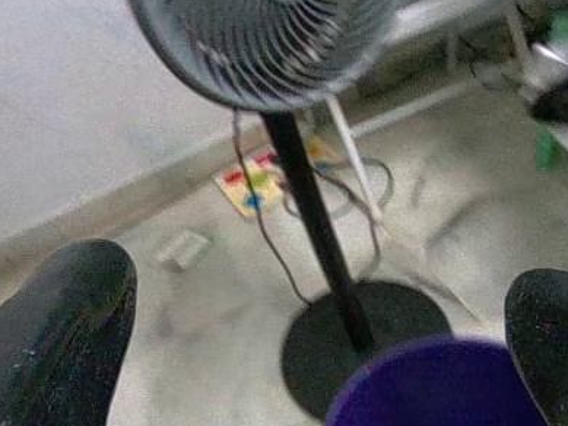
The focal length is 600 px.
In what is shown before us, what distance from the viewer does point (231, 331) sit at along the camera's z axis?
1087 mm

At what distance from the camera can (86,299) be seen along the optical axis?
0.256 feet

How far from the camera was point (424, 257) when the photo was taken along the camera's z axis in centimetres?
109.6

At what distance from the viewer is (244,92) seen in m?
0.539

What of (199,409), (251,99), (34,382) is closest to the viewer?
(34,382)

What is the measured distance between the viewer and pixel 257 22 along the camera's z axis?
52.1 centimetres

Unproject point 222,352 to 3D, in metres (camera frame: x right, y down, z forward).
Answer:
(-0.110, 0.253, 1.059)

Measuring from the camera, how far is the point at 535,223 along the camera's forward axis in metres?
1.083

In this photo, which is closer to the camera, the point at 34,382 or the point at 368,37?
the point at 34,382

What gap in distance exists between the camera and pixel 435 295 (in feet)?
3.379

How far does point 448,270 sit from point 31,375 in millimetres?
1053

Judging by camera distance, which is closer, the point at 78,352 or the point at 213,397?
the point at 78,352

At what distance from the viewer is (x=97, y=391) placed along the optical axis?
0.082 metres

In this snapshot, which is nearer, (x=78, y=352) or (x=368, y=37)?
(x=78, y=352)

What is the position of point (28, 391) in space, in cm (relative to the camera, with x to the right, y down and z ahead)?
(-2.7, 1.9, 6.1)

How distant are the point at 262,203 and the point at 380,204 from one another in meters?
0.264

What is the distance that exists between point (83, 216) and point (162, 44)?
98.3 centimetres

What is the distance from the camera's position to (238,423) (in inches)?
37.42

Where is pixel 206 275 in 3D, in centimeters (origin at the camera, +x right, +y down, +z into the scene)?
(-15.8, 12.9, 121.2)

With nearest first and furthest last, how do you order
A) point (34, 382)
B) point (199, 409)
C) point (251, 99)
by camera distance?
point (34, 382), point (251, 99), point (199, 409)

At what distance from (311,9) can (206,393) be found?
0.699m

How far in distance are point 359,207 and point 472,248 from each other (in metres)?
0.251

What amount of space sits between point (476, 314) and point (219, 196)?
25.56 inches
